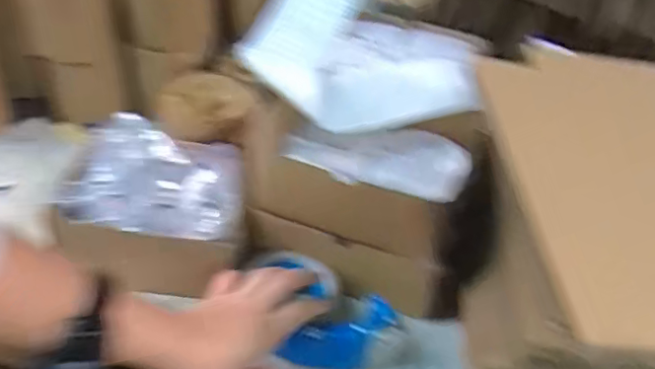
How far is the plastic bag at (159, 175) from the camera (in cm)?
59.6
